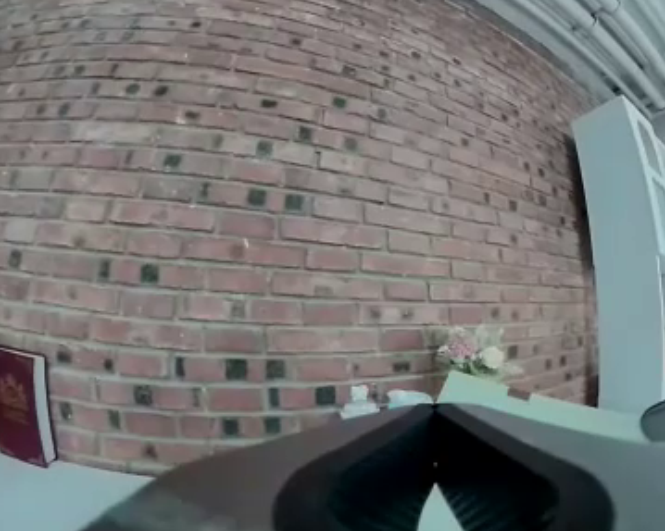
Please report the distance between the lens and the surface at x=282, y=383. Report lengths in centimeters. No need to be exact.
approximately 56 cm
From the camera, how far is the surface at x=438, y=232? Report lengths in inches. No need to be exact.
approximately 27 in
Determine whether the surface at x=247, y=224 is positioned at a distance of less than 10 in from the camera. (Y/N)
N
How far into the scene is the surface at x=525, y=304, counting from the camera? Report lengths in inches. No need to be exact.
approximately 27 in
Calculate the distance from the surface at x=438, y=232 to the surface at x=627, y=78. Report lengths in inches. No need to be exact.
approximately 70 in
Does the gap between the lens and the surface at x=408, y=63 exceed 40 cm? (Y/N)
Y
